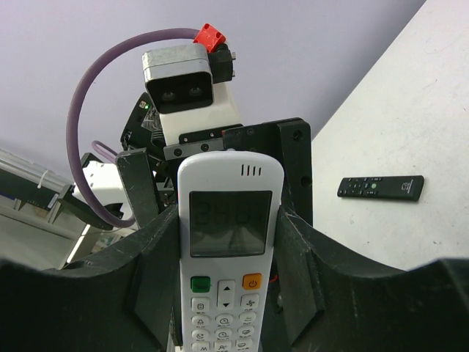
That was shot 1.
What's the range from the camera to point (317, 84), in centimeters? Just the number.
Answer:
71.6
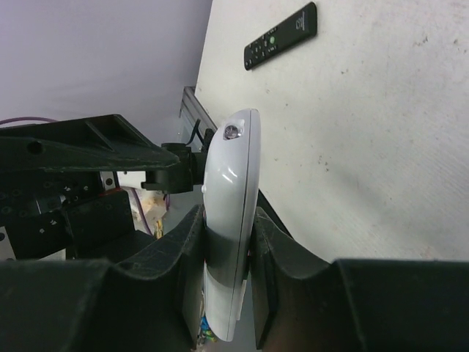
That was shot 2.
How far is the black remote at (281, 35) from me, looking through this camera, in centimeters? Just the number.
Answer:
37.6
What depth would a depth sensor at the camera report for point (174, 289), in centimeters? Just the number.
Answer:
6.5
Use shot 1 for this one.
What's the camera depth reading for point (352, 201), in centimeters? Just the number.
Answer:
51.0
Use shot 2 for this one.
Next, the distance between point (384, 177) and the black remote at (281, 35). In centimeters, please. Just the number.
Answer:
22.7
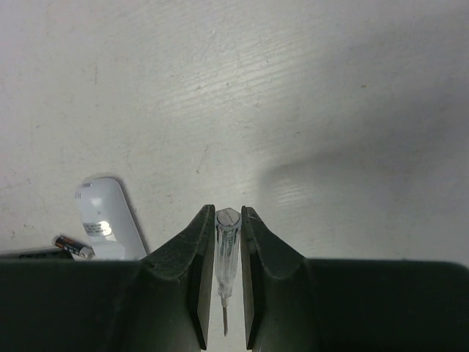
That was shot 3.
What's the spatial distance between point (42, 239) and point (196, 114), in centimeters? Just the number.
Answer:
22.0
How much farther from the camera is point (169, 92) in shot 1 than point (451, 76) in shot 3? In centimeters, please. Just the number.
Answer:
4.6
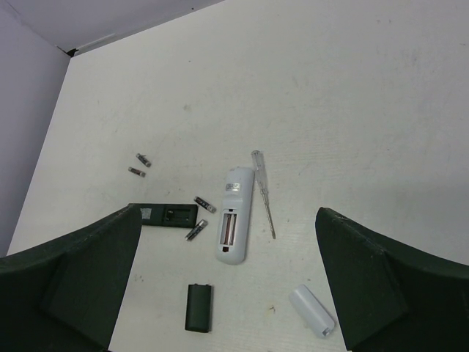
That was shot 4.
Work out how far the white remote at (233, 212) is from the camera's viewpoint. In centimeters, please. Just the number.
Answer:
42.0
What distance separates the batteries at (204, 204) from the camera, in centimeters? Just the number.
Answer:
46.3
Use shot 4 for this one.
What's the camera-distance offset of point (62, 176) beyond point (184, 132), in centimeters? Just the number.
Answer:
14.1
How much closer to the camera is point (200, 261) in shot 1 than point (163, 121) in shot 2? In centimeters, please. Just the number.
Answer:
64.9
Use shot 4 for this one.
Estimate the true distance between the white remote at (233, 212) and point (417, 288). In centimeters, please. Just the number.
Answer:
35.6
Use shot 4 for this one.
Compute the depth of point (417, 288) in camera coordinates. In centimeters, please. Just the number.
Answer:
6.8
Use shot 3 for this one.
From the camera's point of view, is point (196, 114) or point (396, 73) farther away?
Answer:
point (196, 114)
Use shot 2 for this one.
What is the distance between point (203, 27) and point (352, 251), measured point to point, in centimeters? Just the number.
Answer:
59.7
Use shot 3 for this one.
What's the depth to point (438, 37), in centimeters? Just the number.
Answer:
14.1
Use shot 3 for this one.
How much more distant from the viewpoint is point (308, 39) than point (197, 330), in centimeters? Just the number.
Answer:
8.1
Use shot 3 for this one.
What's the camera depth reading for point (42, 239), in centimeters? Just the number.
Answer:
28.9
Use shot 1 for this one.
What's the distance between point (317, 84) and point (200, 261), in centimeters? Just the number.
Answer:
67.5
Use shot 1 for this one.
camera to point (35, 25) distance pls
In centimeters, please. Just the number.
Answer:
61.6
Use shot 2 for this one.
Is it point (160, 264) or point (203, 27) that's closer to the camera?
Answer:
point (160, 264)
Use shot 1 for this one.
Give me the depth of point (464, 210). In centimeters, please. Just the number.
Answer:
34.2
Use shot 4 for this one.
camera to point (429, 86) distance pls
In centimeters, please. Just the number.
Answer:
36.9
